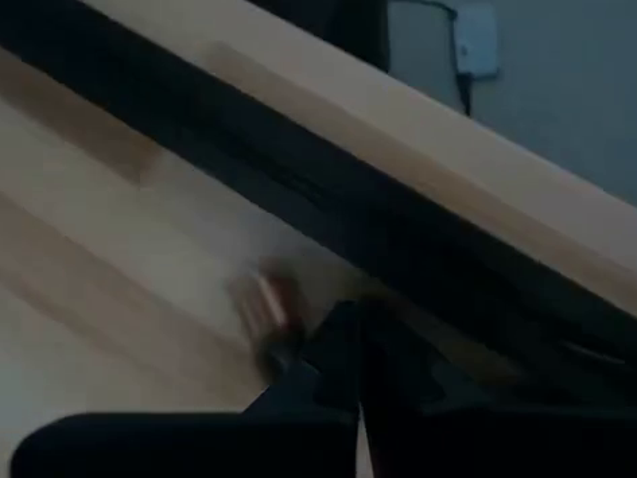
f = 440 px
further back: the surface at <353, 185> or the small battery located at <272, 321> = the small battery located at <272, 321>
distance from the small battery located at <272, 321> to the surface at <89, 261> = 5.9 centimeters
real distance the surface at <420, 203> to the surface at <469, 179> = 1.9 centimeters
the surface at <353, 185>–the surface at <185, 245> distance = 5.4 centimeters
